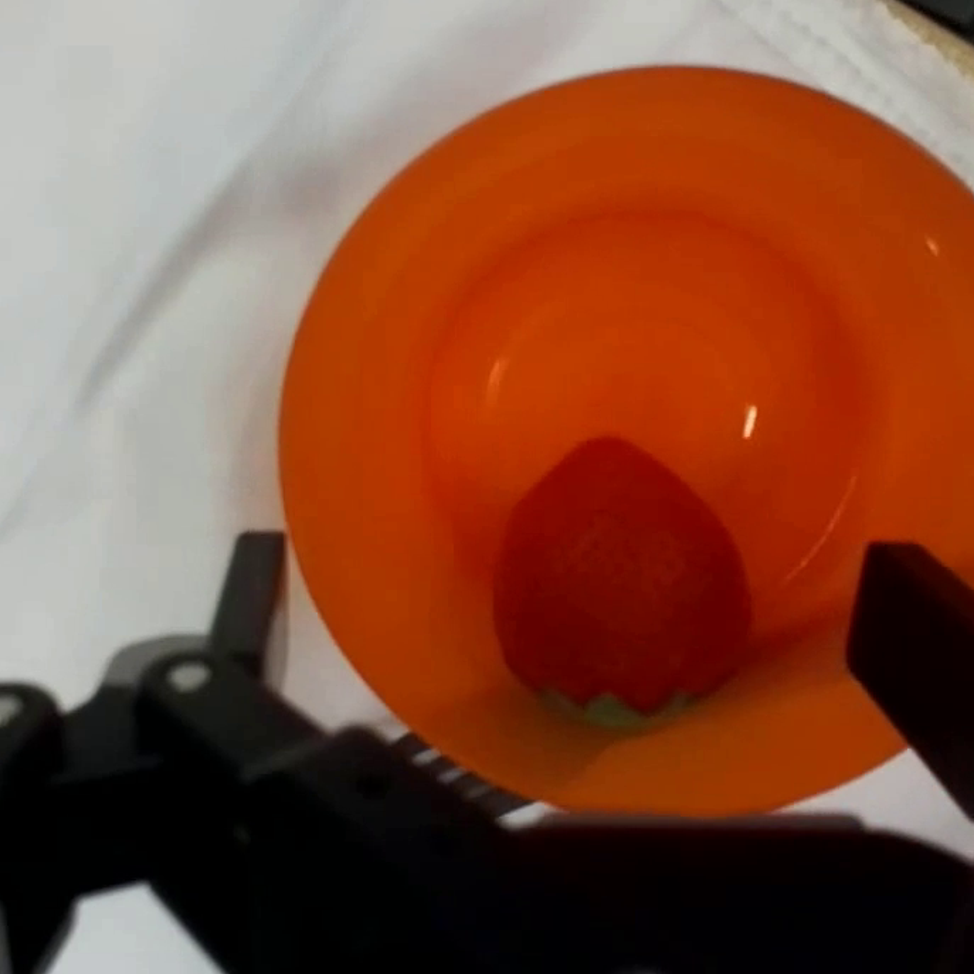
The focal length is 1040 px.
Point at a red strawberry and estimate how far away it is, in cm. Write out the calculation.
Position in the image: (621, 597)
Opposite edges: (521, 499), (711, 690)
Span in pixels = sqrt((711 - 521)**2 + (690 - 499)**2) = 269 px
Real span ~ 4.6 cm
Depth = focal length * real span / span in pixels = 1040 * 4.6 / 269 = 17.8 cm
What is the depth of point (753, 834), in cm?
9.4
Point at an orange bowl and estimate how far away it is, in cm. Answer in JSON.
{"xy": [678, 268], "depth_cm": 18.6}
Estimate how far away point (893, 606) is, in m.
0.149
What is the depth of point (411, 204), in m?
0.176
